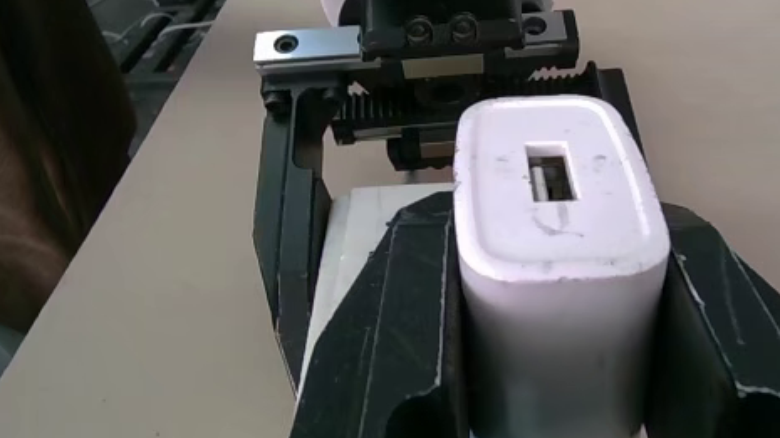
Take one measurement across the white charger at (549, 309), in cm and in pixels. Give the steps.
True span ≈ 2.0 cm
Edges: (471, 315), (656, 303)
Apparent span = √((656 − 471)² + (315 − 303)²) = 185 px
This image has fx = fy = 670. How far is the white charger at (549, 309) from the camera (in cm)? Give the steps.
Distance = focal length × true span ÷ apparent span = 670 × 2.0 ÷ 185 = 7.2 cm
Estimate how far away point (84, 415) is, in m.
0.17
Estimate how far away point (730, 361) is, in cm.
6.0
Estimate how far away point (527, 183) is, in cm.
7.9
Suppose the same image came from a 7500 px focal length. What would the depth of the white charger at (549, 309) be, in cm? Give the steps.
Distance = focal length × true span ÷ apparent span = 7500 × 2.0 ÷ 185 = 81.1 cm
